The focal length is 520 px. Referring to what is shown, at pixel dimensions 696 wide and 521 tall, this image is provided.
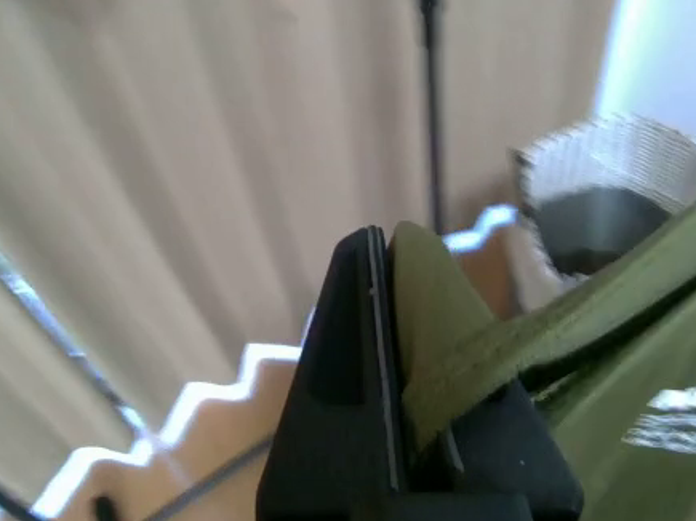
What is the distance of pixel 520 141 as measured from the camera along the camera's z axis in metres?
1.257

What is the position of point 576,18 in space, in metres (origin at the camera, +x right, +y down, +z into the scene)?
(0.497, -0.529, 1.138)

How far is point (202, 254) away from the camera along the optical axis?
947mm

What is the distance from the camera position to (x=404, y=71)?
0.936 metres

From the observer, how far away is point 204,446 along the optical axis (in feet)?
3.609

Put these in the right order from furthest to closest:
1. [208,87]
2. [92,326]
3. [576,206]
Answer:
[576,206] > [92,326] > [208,87]

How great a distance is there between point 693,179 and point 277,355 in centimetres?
89.2

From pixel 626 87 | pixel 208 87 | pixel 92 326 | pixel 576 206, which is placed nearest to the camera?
pixel 208 87

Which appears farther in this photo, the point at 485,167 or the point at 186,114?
the point at 485,167

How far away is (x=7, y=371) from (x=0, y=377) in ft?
0.066

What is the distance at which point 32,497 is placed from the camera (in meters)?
1.013

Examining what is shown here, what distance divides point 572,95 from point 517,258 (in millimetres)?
639

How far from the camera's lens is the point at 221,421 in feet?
3.731

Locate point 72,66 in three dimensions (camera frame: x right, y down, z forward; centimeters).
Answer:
(-35.5, -25.0, 66.7)

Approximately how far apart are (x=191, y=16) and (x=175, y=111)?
13.4cm

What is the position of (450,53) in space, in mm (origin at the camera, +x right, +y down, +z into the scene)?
(190, -390, 984)

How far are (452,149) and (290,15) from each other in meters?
0.488

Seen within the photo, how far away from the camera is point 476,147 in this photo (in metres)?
1.169

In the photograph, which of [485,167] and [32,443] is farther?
[485,167]

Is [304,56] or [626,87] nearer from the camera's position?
[304,56]

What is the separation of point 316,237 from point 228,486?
1.737ft

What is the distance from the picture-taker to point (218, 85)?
76.8cm

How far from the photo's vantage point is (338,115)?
0.912 m
